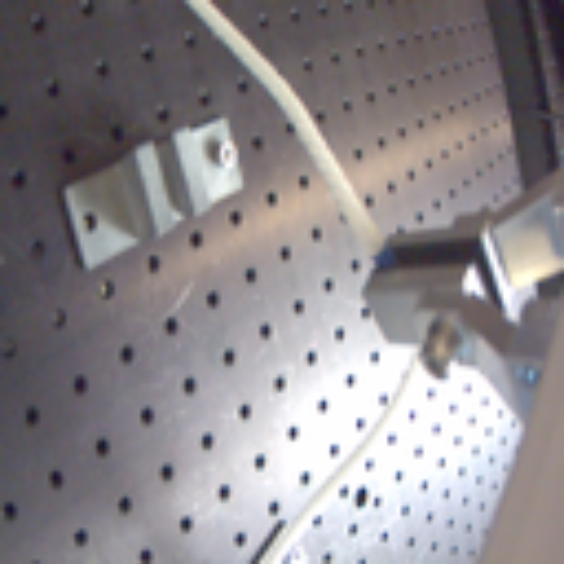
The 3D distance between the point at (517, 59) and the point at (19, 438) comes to 0.556 meters.
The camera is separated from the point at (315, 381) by 0.273 meters.
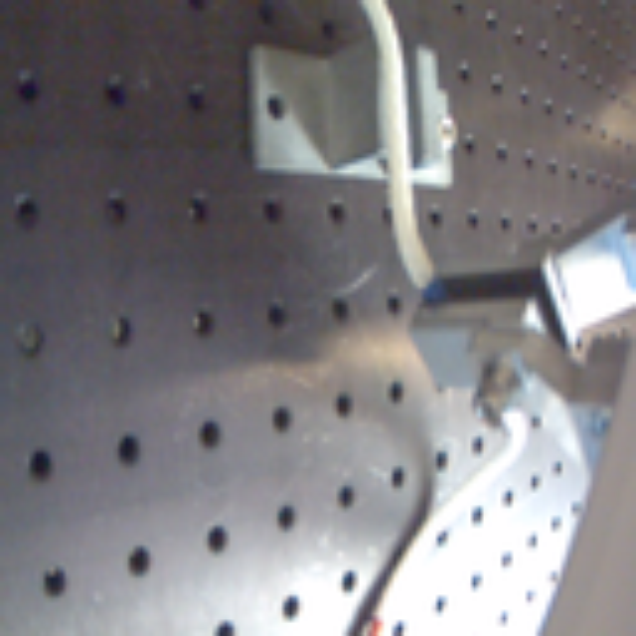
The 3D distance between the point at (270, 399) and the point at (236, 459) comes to 0.018 meters.
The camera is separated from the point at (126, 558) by 0.134 meters.
